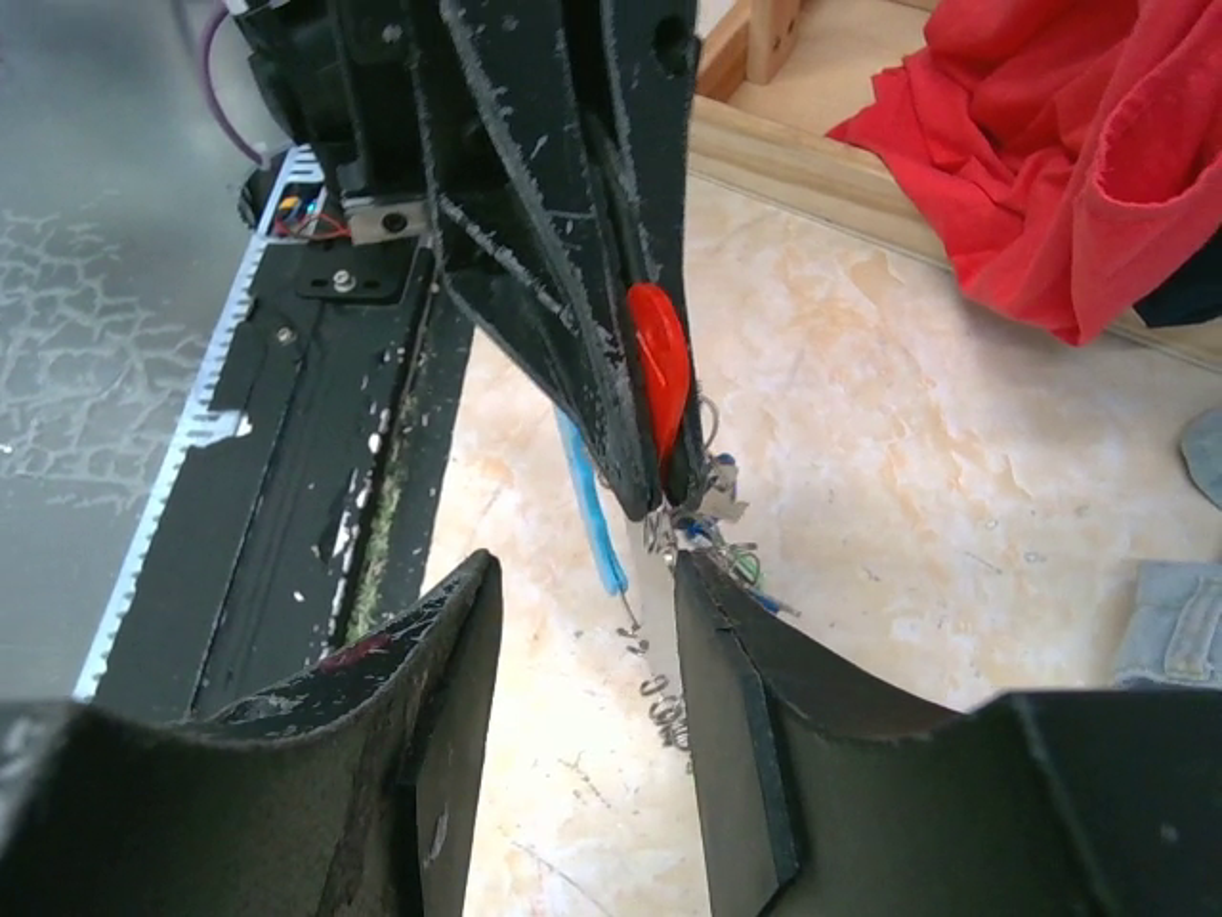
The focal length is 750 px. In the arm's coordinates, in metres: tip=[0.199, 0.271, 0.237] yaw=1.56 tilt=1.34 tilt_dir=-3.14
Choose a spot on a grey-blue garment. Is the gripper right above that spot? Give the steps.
Grey-blue garment: pixel (1173, 640)
Where the gripper would land: (626, 726)
Gap right in the picture: about 0.221 m
Gap up in the picture: about 0.020 m
Picture right, in the arm's axes = (cos(yaw), sin(yaw)) = (cos(1.56), sin(1.56)) = (0.011, 1.000)
Picture up, in the arm's axes = (-sin(yaw), cos(yaw)) = (-1.000, 0.011)
Move = gap right * picture right + gap up * picture up = 0.221 * (0.011, 1.000) + 0.020 * (-1.000, 0.011) = (-0.018, 0.221) m
New position = tip + move = (0.199, 0.271) + (-0.018, 0.221) = (0.181, 0.492) m
Distance to move = sqrt((-0.018)^2 + 0.221^2) = 0.222 m
Lined up (within 0.02 m)? 0.222 >= 0.02, so no
